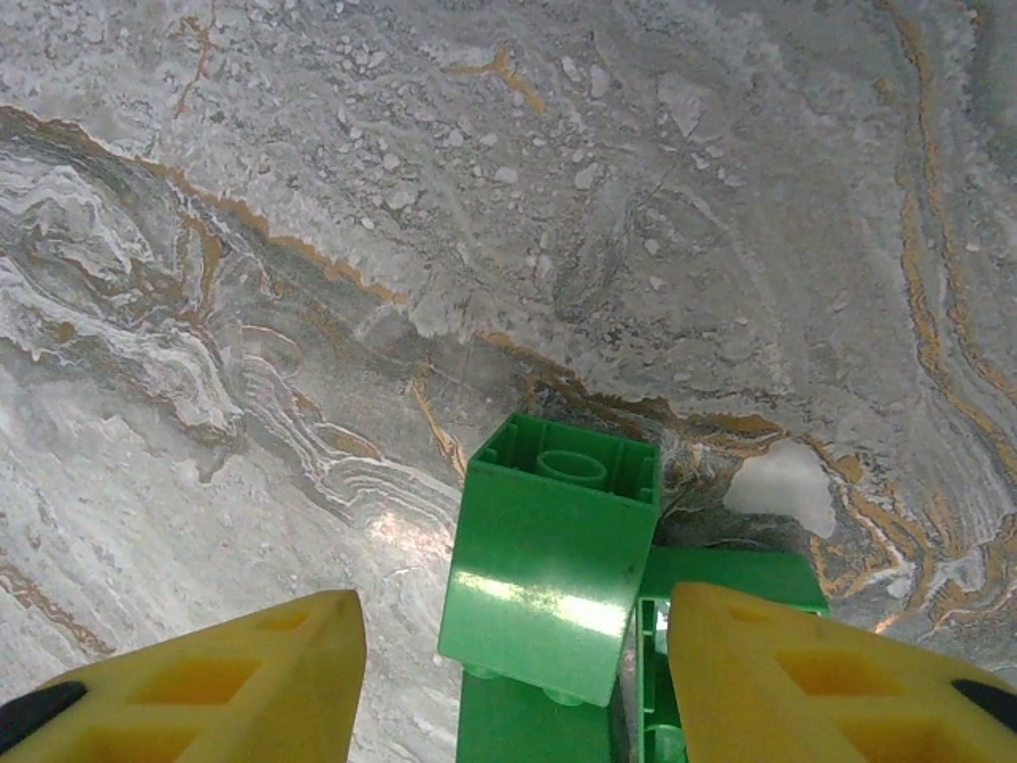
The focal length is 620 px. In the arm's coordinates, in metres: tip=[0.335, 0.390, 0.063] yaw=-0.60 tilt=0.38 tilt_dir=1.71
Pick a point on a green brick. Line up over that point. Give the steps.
Green brick: at (549, 566)
Going straight down, the gripper lands at: (533, 584)
Error right in the image ≈ 0.003 m
Error up in the image ≈ 0.003 m
Image right, in the arm's axes = (cos(yaw), sin(yaw)) = (cos(-0.60), sin(-0.60)) = (0.825, -0.565)
Image up, in the arm's axes = (-sin(yaw), cos(yaw)) = (0.565, 0.825)
Move = error right * image right + error up * image up = 0.003 * (0.825, -0.565) + 0.003 * (0.565, 0.825) = (0.004, 0.001) m
New position = tip + move = (0.335, 0.390) + (0.004, 0.001) = (0.339, 0.391) m
Length of the move = sqrt(0.004^2 + 0.001^2) = 0.004 m
Lined up before moving (within 0.02 m)? 0.004 < 0.02, so yes
